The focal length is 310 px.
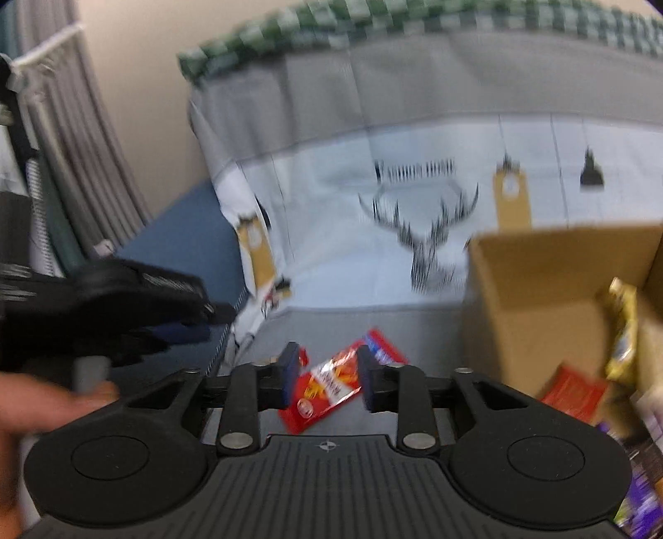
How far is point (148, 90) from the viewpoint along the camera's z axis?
0.601m

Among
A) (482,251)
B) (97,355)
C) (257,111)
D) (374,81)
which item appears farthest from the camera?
(257,111)

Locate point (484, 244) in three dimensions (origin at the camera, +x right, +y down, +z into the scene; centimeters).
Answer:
(14.2, -3.1, 25.5)

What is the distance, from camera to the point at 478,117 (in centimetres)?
38.8

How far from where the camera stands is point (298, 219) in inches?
20.19

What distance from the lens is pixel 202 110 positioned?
428 millimetres

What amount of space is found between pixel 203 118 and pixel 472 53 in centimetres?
44.4

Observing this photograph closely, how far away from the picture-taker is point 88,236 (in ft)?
1.877

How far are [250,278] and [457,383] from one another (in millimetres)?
379

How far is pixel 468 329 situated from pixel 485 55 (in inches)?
16.40

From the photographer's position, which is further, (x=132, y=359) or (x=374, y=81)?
(x=374, y=81)

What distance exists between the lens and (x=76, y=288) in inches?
4.52

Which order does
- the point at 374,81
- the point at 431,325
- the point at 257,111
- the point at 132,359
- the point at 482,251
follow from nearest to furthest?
the point at 132,359
the point at 482,251
the point at 431,325
the point at 374,81
the point at 257,111

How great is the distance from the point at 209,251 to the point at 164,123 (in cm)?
53.2

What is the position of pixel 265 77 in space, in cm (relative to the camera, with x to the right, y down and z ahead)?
(-10.4, -33.2, 42.8)

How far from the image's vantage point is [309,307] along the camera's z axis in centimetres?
43.6

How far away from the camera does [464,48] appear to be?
0.347 m

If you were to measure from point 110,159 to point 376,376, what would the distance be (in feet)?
3.033

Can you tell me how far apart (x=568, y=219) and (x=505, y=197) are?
12.2cm

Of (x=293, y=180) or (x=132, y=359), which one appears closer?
(x=132, y=359)

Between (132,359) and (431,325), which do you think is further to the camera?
(431,325)

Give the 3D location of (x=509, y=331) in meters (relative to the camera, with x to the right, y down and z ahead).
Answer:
(0.194, 0.057, 0.287)

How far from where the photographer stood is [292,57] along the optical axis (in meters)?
0.405
